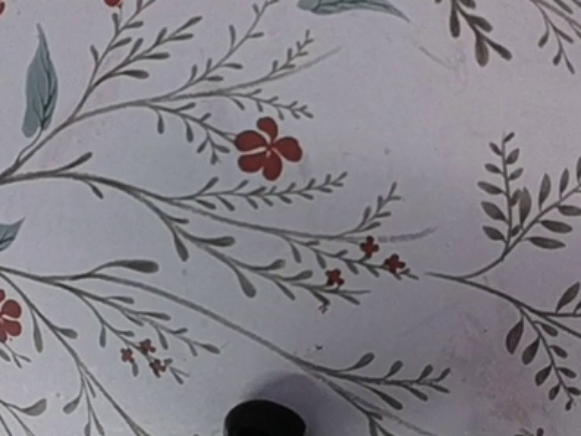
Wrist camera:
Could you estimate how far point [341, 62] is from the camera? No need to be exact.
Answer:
Roughly 108mm.
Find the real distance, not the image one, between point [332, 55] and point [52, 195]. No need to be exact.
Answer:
Roughly 78mm.
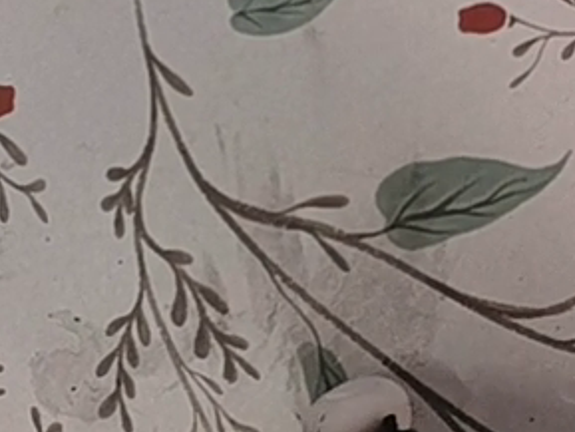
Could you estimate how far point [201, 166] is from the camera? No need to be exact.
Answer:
Roughly 122mm.
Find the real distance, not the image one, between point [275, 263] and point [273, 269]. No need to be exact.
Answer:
Roughly 1mm.
